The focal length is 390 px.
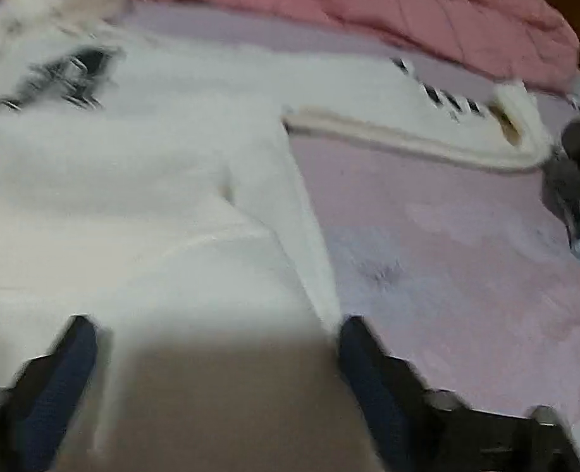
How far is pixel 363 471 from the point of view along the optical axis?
107 mm

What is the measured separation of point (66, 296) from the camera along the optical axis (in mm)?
133

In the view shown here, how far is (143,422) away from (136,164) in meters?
0.15

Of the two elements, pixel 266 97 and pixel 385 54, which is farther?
pixel 385 54

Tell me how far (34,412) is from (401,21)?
0.68m

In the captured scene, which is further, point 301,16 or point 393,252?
point 301,16

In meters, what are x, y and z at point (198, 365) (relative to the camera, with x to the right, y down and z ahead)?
(-0.029, 0.043, 0.121)

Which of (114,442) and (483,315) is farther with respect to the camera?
(483,315)

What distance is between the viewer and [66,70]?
0.948ft

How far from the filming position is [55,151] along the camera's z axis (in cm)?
20.7

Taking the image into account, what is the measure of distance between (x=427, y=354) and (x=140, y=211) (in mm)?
146

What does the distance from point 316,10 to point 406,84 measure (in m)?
0.28

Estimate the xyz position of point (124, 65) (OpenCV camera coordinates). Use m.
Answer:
(-0.141, -0.151, 0.297)

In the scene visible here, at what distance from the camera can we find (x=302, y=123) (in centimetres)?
27.5

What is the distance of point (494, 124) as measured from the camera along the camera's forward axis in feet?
1.36

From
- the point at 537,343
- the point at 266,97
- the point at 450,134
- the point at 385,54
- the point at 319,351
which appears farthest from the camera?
the point at 385,54

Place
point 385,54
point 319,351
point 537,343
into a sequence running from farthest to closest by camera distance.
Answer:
point 385,54 → point 537,343 → point 319,351

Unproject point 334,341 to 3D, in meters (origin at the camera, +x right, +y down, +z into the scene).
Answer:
(0.016, 0.037, 0.133)

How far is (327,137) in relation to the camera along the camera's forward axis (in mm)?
284

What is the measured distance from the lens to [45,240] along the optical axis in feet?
0.48

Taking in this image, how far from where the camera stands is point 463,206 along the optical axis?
0.27 meters

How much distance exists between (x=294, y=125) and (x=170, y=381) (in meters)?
0.20

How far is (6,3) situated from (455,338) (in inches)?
26.54
